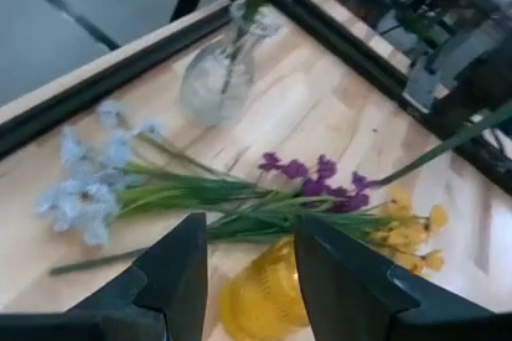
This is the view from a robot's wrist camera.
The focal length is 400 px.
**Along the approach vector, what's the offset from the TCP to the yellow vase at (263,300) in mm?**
126 mm

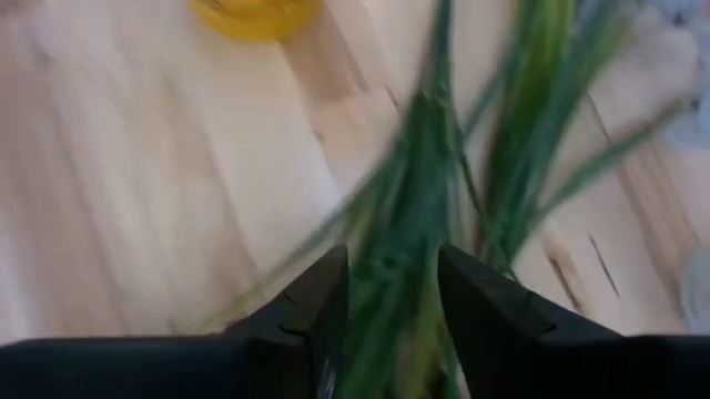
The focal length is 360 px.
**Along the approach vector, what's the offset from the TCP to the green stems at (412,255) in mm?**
40 mm

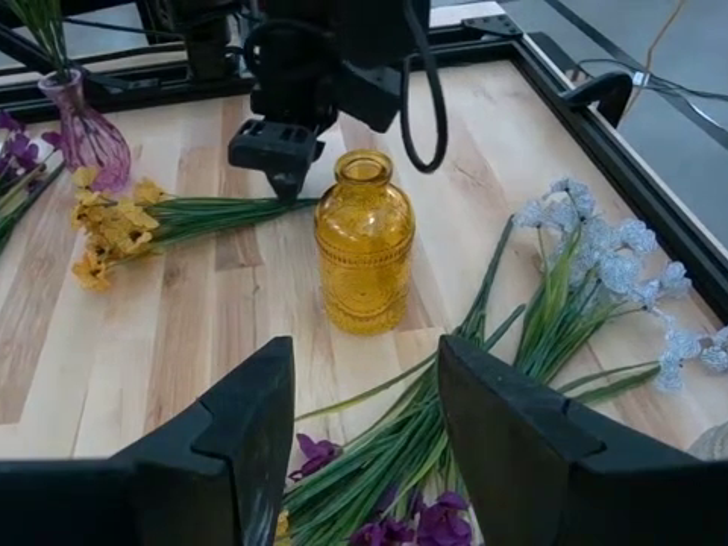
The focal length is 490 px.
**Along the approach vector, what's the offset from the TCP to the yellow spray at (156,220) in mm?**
325 mm

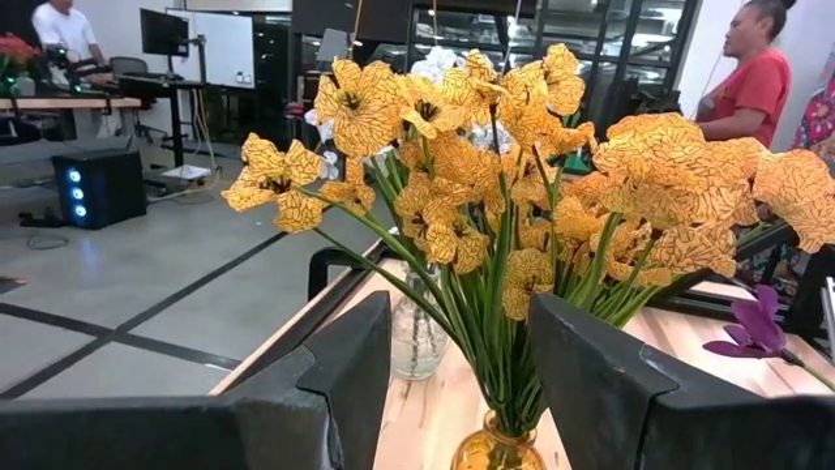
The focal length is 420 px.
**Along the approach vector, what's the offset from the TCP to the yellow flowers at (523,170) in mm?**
75 mm

